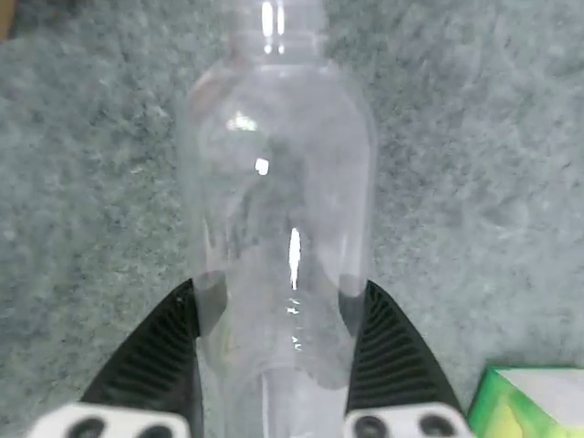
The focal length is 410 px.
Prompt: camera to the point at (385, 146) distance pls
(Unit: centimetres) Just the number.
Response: 19.7

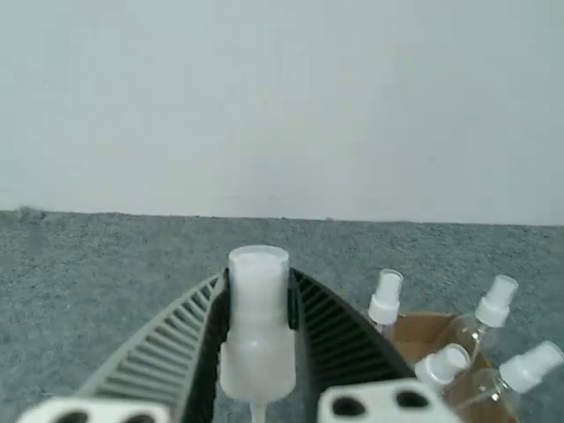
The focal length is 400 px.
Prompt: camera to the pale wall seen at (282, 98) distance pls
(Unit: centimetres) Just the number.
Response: 46.1

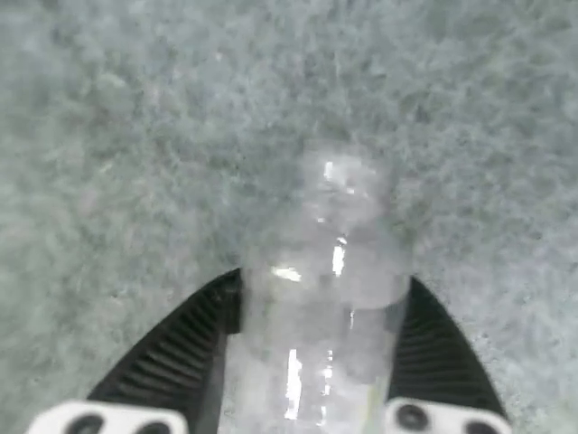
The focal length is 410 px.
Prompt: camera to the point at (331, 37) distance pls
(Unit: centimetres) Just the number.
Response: 10.4

